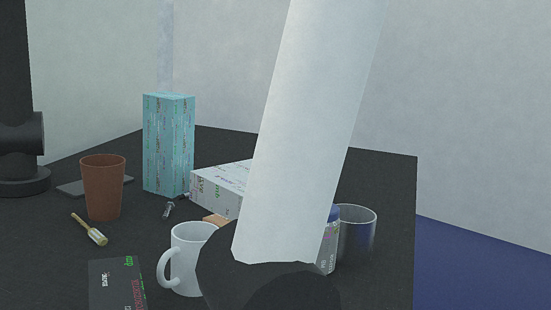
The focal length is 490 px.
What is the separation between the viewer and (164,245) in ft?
2.663

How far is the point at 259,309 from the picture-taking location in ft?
1.169

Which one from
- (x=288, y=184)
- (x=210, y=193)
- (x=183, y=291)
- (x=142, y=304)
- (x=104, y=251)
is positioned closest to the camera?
(x=288, y=184)

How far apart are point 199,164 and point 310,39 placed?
36.68 inches

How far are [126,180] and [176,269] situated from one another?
45.2 centimetres

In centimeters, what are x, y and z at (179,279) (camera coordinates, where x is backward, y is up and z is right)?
(-67.2, -17.2, -13.2)

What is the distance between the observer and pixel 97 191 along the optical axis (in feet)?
2.817

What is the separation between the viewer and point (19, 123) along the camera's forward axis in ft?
3.065

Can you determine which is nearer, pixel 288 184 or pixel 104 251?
pixel 288 184

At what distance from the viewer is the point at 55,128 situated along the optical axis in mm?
1220

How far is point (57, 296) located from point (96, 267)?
0.114 metres

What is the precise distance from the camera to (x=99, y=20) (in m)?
1.322

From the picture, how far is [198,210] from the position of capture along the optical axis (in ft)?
3.154

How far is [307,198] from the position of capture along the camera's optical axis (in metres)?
0.364

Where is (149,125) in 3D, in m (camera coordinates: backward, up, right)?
(-0.996, 0.061, -0.259)

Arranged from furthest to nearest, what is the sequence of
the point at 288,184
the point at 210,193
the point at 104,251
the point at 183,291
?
the point at 210,193
the point at 104,251
the point at 183,291
the point at 288,184

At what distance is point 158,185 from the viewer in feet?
3.346

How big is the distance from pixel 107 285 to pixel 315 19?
1.276ft

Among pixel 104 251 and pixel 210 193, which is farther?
pixel 210 193

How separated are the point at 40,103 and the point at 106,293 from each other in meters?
0.776

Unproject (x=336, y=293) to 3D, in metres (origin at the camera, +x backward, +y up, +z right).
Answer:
(-0.383, -0.109, 0.048)

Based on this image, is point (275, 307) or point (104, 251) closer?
point (275, 307)

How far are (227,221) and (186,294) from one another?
0.119 meters
